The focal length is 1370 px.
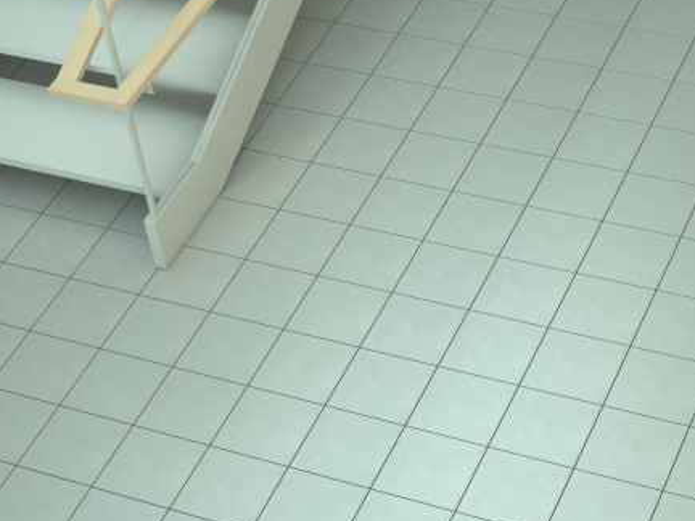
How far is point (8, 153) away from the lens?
632 cm

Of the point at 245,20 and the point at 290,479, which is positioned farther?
the point at 245,20

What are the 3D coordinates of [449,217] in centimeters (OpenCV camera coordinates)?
(42, -16, 600)

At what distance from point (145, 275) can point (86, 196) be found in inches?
24.1

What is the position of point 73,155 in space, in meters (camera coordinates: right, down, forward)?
(-1.14, -0.40, 6.27)

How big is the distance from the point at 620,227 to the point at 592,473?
1.31 meters

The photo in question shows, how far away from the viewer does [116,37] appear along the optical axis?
541 cm

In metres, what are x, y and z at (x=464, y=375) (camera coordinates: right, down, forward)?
(0.43, 0.41, 5.29)

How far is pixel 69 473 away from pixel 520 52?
297 cm

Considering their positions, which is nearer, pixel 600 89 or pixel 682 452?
pixel 682 452

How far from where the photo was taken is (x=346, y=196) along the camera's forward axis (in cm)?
617

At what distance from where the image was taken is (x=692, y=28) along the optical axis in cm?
684

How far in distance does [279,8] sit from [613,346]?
2166mm

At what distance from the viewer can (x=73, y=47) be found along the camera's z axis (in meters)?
5.45

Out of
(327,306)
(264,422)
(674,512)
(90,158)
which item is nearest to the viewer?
(674,512)

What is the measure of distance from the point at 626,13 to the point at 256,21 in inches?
69.1

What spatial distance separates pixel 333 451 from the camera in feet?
16.6

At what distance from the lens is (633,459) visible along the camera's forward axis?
4889mm

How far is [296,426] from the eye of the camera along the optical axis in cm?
517

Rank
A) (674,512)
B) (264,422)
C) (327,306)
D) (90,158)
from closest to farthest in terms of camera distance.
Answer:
(674,512) < (264,422) < (327,306) < (90,158)

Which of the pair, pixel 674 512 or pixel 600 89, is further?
pixel 600 89

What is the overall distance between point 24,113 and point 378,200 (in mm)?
1608

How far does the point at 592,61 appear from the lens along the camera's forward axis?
6724mm
